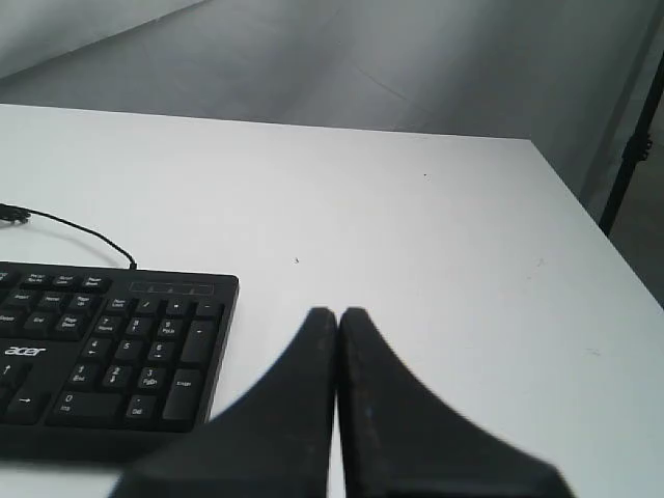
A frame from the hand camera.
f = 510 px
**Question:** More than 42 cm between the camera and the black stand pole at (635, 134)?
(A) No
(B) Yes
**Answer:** B

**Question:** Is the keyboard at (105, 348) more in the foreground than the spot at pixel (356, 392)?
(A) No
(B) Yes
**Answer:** A

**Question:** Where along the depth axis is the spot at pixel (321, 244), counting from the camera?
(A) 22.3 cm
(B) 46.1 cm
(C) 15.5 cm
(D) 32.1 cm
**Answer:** B

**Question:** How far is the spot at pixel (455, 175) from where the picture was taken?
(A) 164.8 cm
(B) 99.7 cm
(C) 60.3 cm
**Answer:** C

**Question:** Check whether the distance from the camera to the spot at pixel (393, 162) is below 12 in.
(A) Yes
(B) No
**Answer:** B

